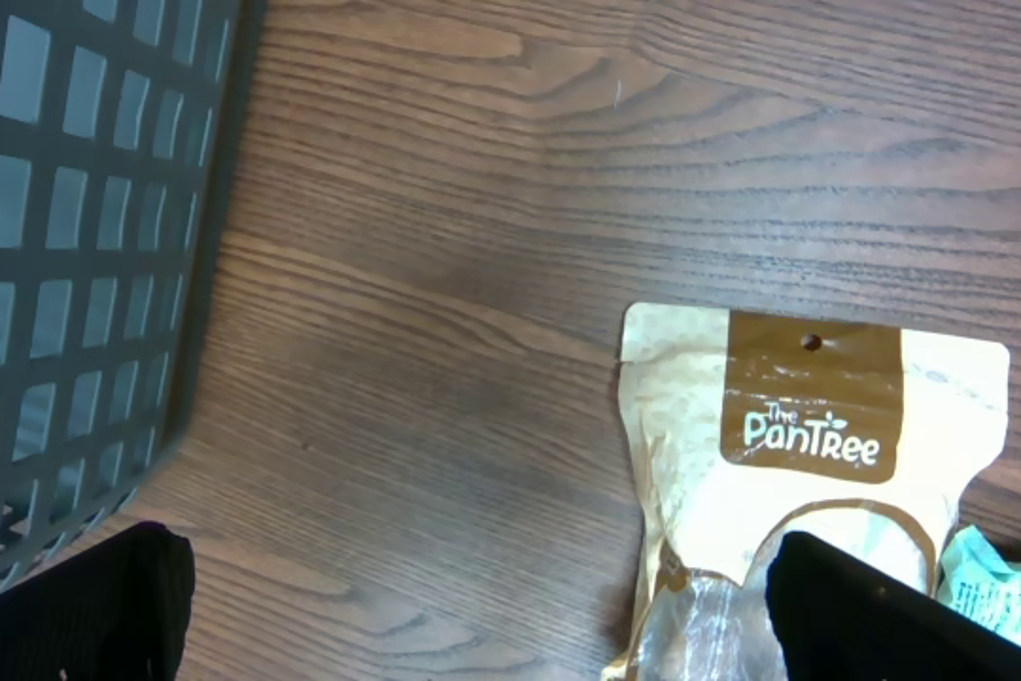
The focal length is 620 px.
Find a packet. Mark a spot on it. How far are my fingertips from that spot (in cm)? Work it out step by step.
Where the fingertips would meet: pixel (467, 559), depth ≈ 9.5 cm
Packet: pixel (817, 426), depth ≈ 24.6 cm
Ahead = object depth - fingertip depth = 24.6 - 9.5 = 15.1 cm
Right of the fingertips ≈ 14.0 cm
Down from the fingertips ≈ 0.0 cm
Straight-line distance = √(ahead² + right² + down²) = √(15.1² + 14.0² + 0.0²) = 20.6 cm
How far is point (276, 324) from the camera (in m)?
0.316
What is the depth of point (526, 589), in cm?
30.5
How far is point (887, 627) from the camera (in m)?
0.070
